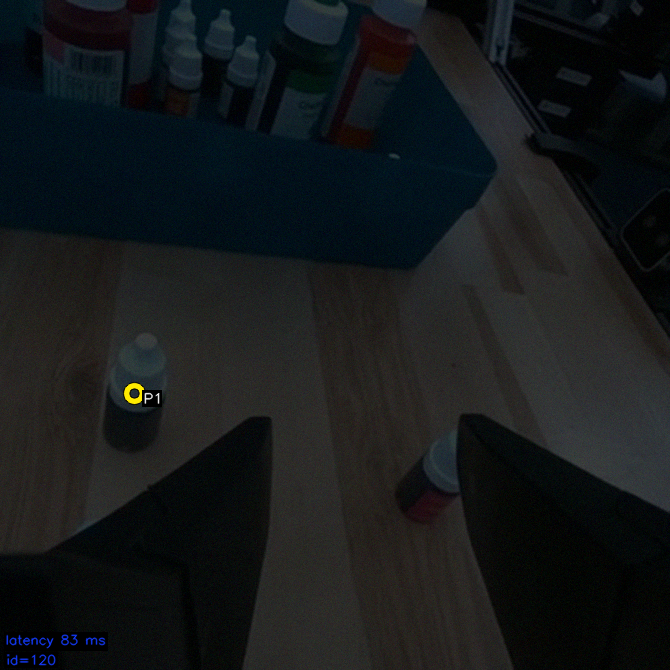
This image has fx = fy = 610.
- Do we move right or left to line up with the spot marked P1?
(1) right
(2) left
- (2)
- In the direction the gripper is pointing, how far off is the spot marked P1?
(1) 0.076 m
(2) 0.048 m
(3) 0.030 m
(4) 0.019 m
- (1)
